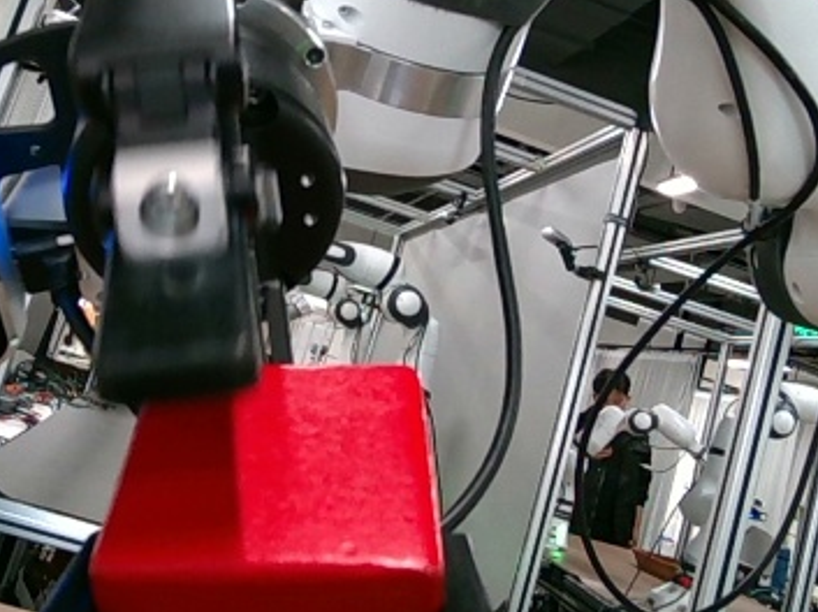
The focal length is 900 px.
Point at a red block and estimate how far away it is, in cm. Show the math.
Pixel: (267, 571)
Endpoints: (91, 569), (441, 569)
Span in pixels = 441 − 91 = 350 px
Actual span ≈ 5.0 cm
Distance = focal length × actual span / span in pixels = 900 × 5.0 / 350 = 12.9 cm
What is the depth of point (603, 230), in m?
2.09
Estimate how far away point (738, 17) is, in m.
0.43
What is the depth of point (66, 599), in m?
0.13
